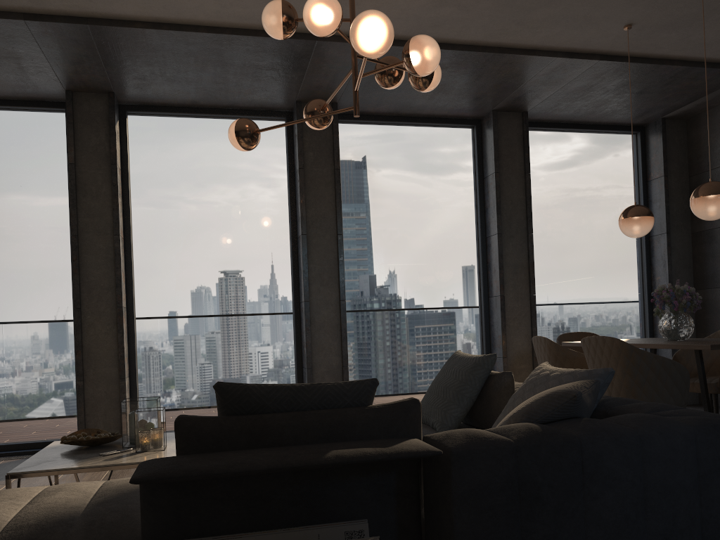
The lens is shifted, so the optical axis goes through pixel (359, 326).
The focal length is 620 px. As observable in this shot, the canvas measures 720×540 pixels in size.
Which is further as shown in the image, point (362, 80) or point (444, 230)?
point (444, 230)

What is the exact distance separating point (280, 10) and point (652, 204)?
16.3 ft

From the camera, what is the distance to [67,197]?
5392 millimetres

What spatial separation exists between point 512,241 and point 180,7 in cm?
358

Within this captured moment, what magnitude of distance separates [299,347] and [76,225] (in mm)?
2158

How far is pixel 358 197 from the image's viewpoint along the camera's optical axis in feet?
19.7

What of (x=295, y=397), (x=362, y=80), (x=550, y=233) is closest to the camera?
(x=295, y=397)

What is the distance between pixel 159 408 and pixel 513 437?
227 centimetres

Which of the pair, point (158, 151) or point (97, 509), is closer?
point (97, 509)

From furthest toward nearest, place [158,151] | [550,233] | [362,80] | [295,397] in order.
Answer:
[550,233] > [158,151] > [362,80] > [295,397]

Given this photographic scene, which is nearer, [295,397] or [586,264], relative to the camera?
[295,397]

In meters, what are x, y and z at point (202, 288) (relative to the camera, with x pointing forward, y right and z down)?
(5.65, -1.43, -0.35)

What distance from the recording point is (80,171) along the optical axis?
517 cm

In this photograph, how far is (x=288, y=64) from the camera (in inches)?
189

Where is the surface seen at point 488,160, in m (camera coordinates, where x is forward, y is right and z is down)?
(6.14, 1.27, -1.64)

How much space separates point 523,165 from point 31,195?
4.53 metres

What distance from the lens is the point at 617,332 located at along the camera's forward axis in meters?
6.65

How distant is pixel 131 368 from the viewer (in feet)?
17.9

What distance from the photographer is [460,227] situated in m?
6.24

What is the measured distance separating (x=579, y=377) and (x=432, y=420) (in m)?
0.95

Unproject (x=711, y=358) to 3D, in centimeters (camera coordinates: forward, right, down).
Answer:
(475, 269, 24)

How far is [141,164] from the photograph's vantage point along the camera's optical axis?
554cm

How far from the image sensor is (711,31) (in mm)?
4652
